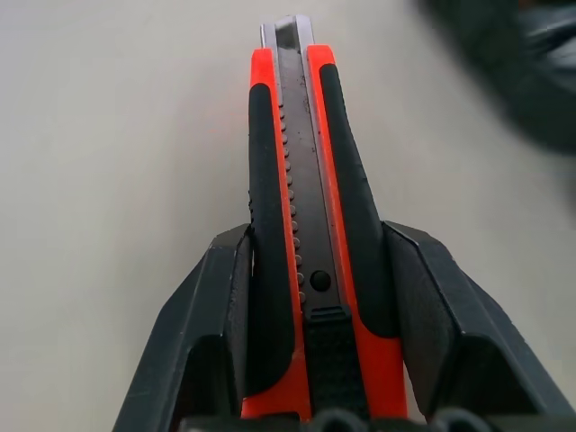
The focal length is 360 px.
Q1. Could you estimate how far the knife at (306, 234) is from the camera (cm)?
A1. The depth is 8.8cm.

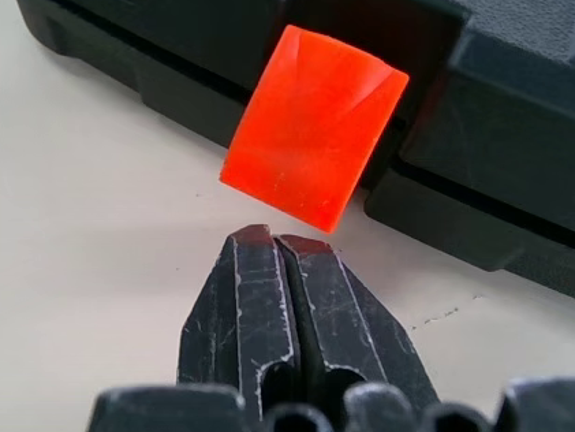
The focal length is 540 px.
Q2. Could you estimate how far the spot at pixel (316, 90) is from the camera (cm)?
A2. The depth is 10.8cm.

